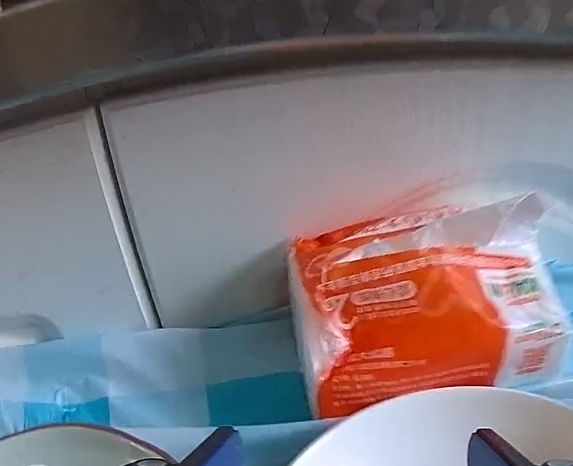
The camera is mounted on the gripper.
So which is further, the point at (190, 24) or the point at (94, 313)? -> point at (94, 313)
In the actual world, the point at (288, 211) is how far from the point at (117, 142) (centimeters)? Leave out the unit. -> 9.0
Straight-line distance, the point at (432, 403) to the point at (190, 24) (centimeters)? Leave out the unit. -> 17.4
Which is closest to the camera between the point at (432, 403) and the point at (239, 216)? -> point at (432, 403)
